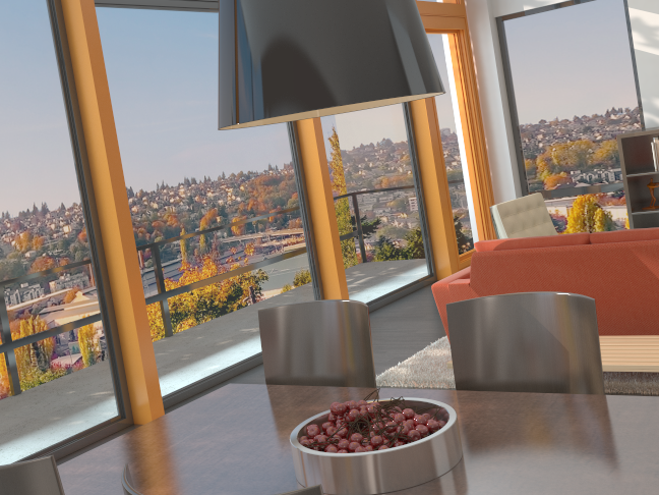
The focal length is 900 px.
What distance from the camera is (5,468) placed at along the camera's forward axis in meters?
1.91

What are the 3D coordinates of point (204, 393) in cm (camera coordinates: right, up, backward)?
(-84, -98, -610)

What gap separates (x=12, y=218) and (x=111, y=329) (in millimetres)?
946

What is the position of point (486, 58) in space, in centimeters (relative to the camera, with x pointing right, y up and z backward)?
(170, 204, -970)

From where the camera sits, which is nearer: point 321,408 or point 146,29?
point 321,408

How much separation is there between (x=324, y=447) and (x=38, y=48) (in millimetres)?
3786

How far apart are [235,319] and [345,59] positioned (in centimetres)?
474

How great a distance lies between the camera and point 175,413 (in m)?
3.07

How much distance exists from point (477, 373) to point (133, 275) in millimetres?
3092

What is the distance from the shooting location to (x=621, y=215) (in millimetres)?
9441

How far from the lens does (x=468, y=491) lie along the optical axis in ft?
6.76

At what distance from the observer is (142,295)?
218 inches

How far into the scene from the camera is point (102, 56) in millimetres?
5372

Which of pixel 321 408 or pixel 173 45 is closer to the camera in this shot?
pixel 321 408

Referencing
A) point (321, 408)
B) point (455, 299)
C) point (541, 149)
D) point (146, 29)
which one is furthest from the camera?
point (541, 149)

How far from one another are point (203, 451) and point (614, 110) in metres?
7.68

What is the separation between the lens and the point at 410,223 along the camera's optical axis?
874cm

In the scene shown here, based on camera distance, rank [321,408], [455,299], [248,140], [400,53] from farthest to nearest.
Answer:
[248,140], [455,299], [321,408], [400,53]

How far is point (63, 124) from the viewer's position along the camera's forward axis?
5.35 m

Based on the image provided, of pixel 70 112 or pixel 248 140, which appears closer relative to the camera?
pixel 70 112

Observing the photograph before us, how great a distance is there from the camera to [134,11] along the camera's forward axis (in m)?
5.88

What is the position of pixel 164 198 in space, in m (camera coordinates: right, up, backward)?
(-1.11, 0.33, -6.01)

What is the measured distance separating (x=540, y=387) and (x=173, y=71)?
4089mm
